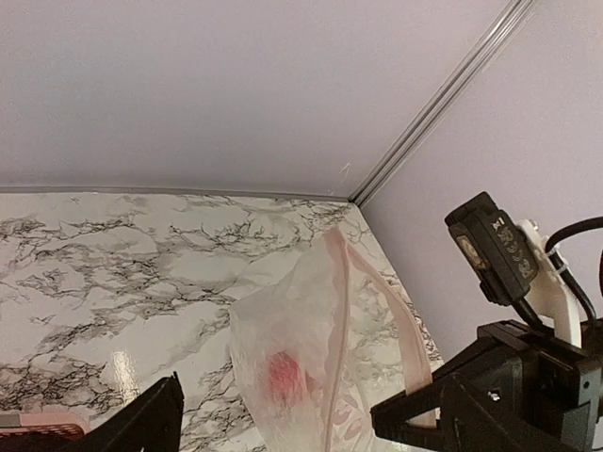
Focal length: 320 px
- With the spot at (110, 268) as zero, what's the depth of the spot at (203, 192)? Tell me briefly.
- By about 17.9 cm.
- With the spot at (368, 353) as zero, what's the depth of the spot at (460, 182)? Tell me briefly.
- By about 10.0 cm.
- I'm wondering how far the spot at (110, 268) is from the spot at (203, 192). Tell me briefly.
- Straight line: 23.1 cm.
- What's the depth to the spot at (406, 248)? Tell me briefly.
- Estimated at 72.6 cm.
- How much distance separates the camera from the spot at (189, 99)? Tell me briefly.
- Roughly 42.1 cm from the viewpoint.
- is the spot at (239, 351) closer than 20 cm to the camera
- no
